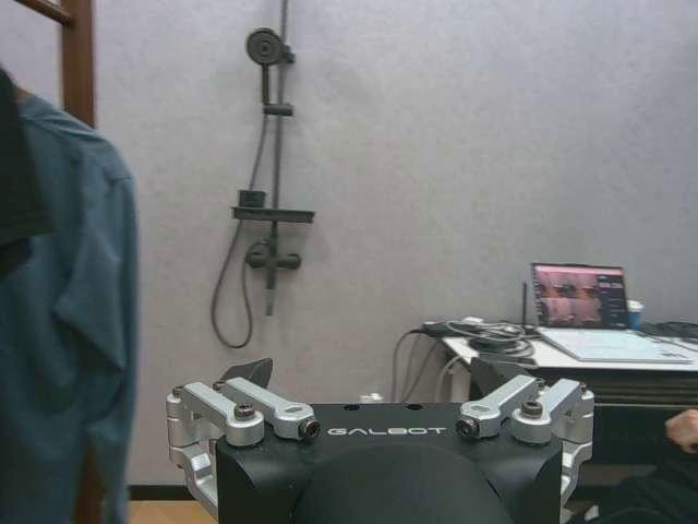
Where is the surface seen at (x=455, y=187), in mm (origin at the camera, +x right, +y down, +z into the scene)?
(393, -300, 1616)

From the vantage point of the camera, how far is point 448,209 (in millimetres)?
1622

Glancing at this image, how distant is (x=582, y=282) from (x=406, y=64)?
39.36 inches

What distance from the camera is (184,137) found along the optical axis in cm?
151.7

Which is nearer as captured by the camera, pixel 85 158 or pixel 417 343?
pixel 85 158

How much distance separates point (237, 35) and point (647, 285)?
1.840 m

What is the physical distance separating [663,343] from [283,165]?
1.462 m

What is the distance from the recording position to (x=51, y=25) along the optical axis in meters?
1.390

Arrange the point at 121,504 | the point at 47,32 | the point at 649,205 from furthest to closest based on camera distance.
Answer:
the point at 649,205 → the point at 47,32 → the point at 121,504

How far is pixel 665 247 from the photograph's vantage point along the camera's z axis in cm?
171.0

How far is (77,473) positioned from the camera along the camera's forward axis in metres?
0.644

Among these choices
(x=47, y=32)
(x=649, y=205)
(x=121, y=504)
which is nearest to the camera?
(x=121, y=504)

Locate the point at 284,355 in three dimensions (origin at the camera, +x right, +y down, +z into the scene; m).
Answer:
(-0.253, 0.333, 1.622)

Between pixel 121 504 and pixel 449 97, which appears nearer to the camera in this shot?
pixel 121 504

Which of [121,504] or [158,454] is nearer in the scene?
[121,504]

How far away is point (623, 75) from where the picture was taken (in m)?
1.628

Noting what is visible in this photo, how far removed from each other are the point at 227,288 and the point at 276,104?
677 millimetres

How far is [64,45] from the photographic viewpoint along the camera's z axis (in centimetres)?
68.6

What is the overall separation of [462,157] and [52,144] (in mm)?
1348

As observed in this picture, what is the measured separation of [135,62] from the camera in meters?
1.480

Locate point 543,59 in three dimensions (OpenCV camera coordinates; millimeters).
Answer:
(722, -778, 1597)

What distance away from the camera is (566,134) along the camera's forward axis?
64.26 inches

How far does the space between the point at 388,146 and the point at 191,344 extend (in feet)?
3.389
